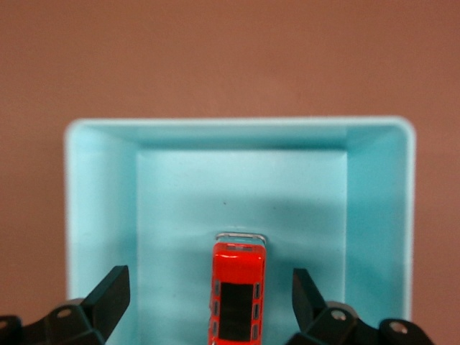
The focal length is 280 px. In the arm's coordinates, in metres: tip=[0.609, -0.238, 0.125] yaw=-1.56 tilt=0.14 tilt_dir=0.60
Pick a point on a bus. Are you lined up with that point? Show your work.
Bus: at (237, 295)
Spot straight below the gripper: (229, 231)
Error right in the picture ≈ 0.011 m
Error up in the picture ≈ -0.043 m
Picture right, in the arm's axes = (cos(yaw), sin(yaw)) = (cos(-1.56), sin(-1.56)) = (0.011, -1.000)
Picture up, in the arm's axes = (-sin(yaw), cos(yaw)) = (1.000, 0.011)
Move = error right × picture right + error up × picture up = 0.011 × (0.011, -1.000) + (-0.043) × (1.000, 0.011) = (-0.043, -0.011) m
New position = tip + move = (0.609, -0.238) + (-0.043, -0.011) = (0.566, -0.249) m
Distance to move = √((-0.043)² + (-0.011)²) = 0.044 m
Lined up (within 0.02 m)? 0.044 ≥ 0.02, so no
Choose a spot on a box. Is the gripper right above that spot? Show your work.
Box: at (237, 124)
Spot straight below the gripper: (229, 231)
Error right in the picture ≈ 0.014 m
Error up in the picture ≈ 0.096 m
Picture right, in the arm's axes = (cos(yaw), sin(yaw)) = (cos(-1.56), sin(-1.56)) = (0.011, -1.000)
Picture up, in the arm's axes = (-sin(yaw), cos(yaw)) = (1.000, 0.011)
Move = error right × picture right + error up × picture up = 0.014 × (0.011, -1.000) + 0.096 × (1.000, 0.011) = (0.096, -0.013) m
New position = tip + move = (0.609, -0.238) + (0.096, -0.013) = (0.705, -0.251) m
Distance to move = √(0.096² + (-0.013)²) = 0.097 m
Lined up (within 0.02 m)? 0.097 ≥ 0.02, so no
